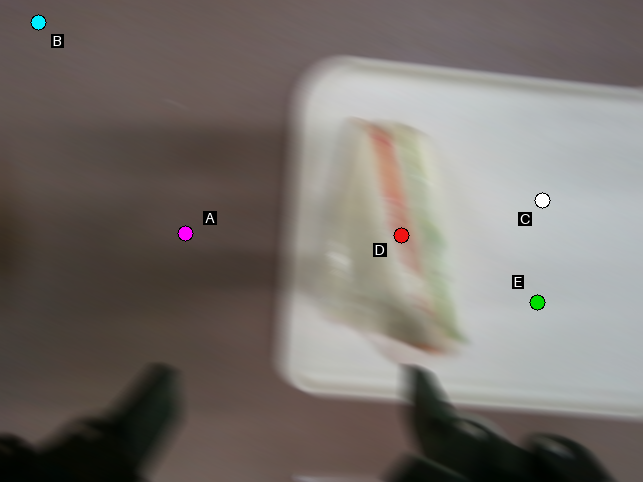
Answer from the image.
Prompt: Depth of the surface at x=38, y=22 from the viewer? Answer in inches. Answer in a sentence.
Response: By my estimate, the surface at x=38, y=22 is 9.7 in from the camera.

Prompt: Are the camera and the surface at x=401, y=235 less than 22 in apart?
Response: Yes.

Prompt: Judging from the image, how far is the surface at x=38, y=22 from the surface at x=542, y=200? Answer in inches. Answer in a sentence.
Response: In the real scene, the surface at x=38, y=22 and the surface at x=542, y=200 are separated by 14.2 in, point to point.

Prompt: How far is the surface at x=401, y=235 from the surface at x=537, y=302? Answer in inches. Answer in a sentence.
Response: The distance from the surface at x=401, y=235 to the surface at x=537, y=302 is 5.3 in.

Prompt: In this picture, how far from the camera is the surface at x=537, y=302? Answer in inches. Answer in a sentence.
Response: The camera's distance to the surface at x=537, y=302 comes out to 12.5 in.

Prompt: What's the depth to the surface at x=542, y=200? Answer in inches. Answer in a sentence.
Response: Relative to the camera, the surface at x=542, y=200 sits at a depth of 11.3 in.

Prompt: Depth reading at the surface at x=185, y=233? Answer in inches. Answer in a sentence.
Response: The surface at x=185, y=233 appears at a camera distance of 11.7 in.

